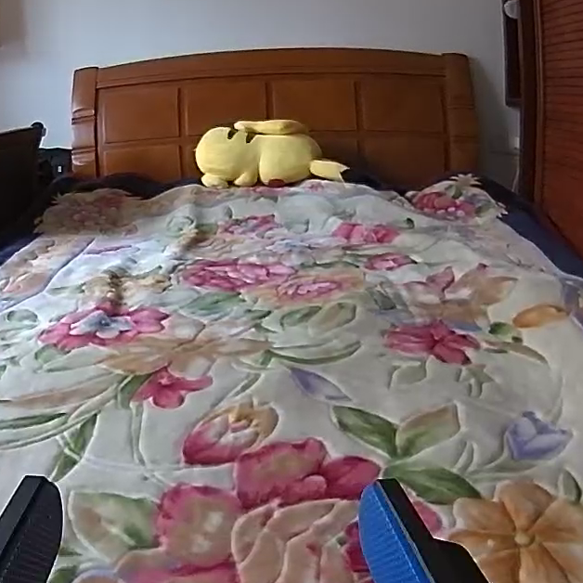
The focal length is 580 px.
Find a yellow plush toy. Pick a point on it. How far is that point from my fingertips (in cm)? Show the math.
Where the fingertips would meet: at (216, 501), depth ≈ 12.9 cm
Yellow plush toy: at (258, 151), depth ≈ 164.5 cm
Ahead = object depth - fingertip depth = 164.5 - 12.9 = 151.6 cm
Right of the fingertips ≈ 13.9 cm
Down from the fingertips ≈ -60.3 cm
Total distance = sqrt(ahead^2 + right^2 + down^2) = sqrt(151.6^2 + 13.9^2 + (-60.3)^2) = 163.7 cm
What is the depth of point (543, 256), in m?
1.028
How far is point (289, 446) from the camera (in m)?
0.553
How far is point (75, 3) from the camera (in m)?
1.844
